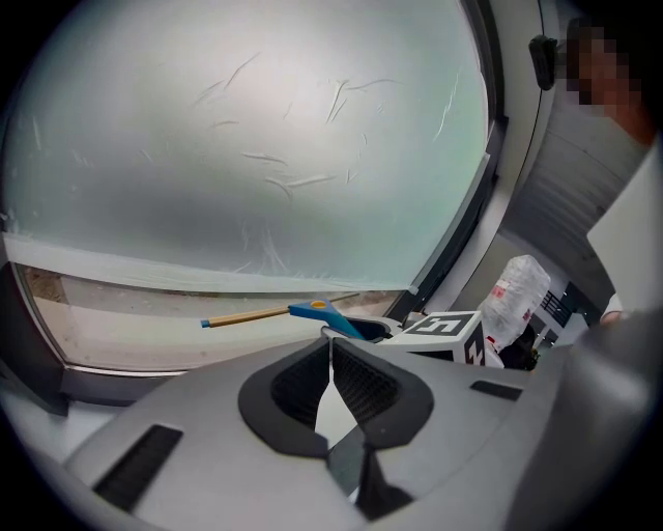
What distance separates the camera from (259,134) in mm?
155

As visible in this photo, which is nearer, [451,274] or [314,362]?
[314,362]

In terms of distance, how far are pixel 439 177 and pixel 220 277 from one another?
74.8cm

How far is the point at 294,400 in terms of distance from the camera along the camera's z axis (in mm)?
66

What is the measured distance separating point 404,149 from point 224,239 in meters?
0.425

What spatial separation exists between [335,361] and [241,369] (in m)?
0.060

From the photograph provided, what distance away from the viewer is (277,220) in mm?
241

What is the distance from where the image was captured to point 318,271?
37.2cm

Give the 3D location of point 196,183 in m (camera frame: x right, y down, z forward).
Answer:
(-0.162, -0.098, 0.144)

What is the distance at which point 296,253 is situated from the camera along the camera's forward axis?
0.304 metres

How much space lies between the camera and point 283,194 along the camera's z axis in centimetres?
22.3

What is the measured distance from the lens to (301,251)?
30.9 cm

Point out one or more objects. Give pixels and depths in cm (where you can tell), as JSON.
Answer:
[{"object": "plastic bottle", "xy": [515, 302]}, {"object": "squeegee", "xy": [312, 310], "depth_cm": 24.0}]

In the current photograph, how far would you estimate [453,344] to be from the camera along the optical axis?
8.2 centimetres

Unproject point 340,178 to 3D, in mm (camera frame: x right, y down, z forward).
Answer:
(21, -154, 263)

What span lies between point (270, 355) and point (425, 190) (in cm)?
61.6

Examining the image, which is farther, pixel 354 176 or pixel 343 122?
pixel 354 176

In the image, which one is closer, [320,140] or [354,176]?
[320,140]
